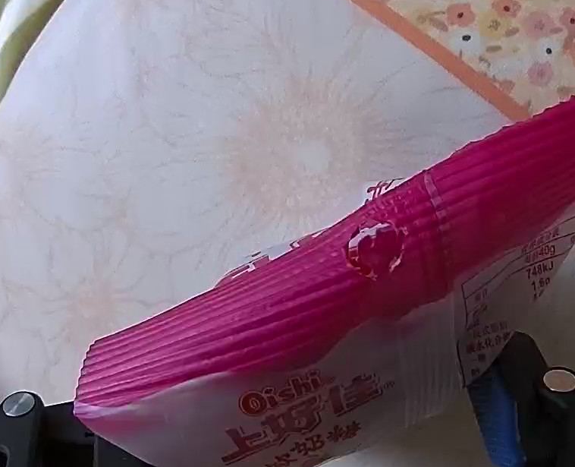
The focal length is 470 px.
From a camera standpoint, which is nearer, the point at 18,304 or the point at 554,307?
the point at 554,307

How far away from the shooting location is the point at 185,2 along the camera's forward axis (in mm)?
156

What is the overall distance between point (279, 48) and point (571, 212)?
0.357 feet

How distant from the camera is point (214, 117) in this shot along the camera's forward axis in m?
0.150

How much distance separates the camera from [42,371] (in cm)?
17.0

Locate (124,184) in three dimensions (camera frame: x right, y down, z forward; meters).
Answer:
(-0.059, -0.016, 0.160)

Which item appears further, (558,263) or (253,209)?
(253,209)

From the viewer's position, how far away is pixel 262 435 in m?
0.069

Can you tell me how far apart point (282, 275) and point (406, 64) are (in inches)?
3.79

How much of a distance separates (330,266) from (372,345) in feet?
0.046

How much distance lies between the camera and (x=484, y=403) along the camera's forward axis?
0.082 meters

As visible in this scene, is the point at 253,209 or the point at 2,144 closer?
the point at 253,209

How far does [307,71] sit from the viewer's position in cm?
14.1

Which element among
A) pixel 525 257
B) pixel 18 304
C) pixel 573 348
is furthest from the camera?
pixel 18 304

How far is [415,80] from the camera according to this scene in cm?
13.1

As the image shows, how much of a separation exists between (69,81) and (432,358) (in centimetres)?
17.3

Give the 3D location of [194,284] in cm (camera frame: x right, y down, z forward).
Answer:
(-3.0, 1.7, 15.0)

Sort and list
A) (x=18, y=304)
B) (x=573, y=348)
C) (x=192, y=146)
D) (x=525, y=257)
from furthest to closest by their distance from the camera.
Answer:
(x=18, y=304) → (x=192, y=146) → (x=573, y=348) → (x=525, y=257)

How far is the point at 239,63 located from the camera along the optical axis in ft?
0.486

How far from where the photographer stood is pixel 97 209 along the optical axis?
16.3cm

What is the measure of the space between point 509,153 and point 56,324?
17.0 cm

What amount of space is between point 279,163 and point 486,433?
0.318 feet

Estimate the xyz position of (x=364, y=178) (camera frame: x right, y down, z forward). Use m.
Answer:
(0.023, -0.016, 0.135)
